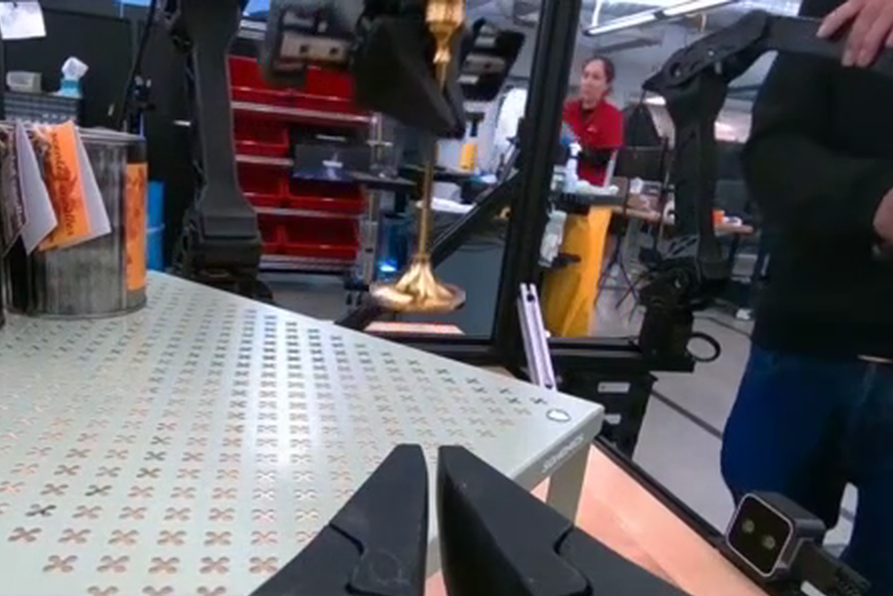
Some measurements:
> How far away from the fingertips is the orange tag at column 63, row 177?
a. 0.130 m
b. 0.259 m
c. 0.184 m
b
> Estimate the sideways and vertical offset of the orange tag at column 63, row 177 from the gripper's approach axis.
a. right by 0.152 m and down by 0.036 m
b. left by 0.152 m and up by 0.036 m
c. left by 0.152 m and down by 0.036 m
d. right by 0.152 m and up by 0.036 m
b
